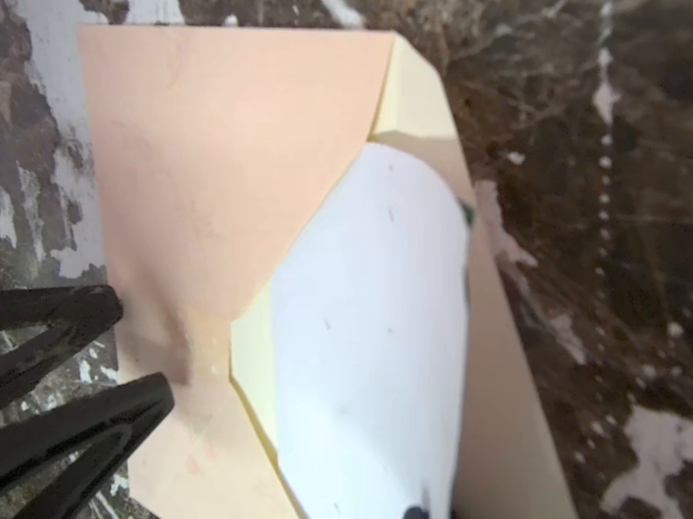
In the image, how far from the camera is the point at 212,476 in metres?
0.17

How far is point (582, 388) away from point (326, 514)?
8.1 centimetres

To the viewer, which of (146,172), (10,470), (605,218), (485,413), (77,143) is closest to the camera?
(605,218)

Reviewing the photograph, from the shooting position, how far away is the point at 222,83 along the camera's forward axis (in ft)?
0.39

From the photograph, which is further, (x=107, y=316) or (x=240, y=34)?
(x=107, y=316)

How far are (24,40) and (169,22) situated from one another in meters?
0.08

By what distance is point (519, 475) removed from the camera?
0.10 meters

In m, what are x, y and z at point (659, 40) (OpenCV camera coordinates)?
(0.047, -0.031, 0.062)

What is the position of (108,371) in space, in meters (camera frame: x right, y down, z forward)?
(-0.085, 0.038, 0.196)

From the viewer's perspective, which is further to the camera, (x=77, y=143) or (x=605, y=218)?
(x=77, y=143)

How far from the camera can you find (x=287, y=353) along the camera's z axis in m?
0.13

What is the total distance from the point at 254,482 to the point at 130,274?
0.240 feet

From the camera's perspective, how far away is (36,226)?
0.661ft

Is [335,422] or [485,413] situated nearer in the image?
[485,413]

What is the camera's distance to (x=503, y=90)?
7.8cm

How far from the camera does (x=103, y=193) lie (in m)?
0.17

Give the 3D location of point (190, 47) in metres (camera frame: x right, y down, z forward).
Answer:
(-0.038, -0.050, 0.124)

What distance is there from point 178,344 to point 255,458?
0.134ft

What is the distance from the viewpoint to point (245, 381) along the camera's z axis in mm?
142

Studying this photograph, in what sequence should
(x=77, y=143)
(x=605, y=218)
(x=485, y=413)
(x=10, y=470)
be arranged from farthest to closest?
(x=77, y=143), (x=10, y=470), (x=485, y=413), (x=605, y=218)

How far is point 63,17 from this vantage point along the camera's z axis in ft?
0.51

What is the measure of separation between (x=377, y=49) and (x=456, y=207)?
0.03 metres

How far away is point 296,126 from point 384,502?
8.6 centimetres
